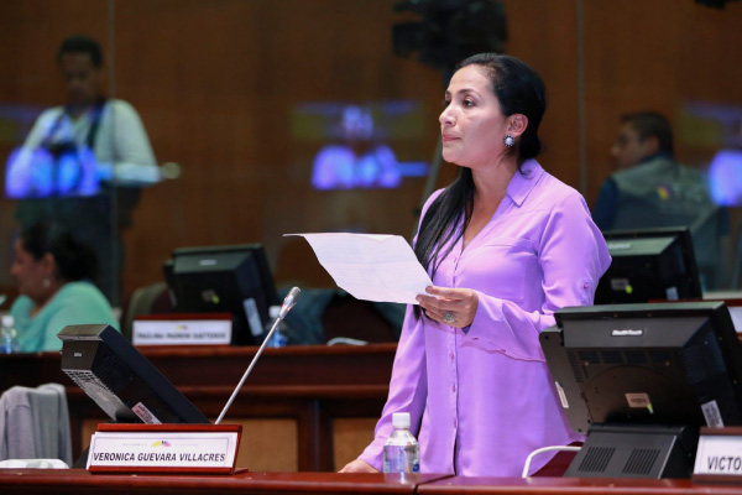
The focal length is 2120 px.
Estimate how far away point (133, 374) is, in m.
3.996
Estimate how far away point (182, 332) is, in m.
7.035
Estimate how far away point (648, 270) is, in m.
6.328
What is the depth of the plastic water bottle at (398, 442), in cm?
356.1
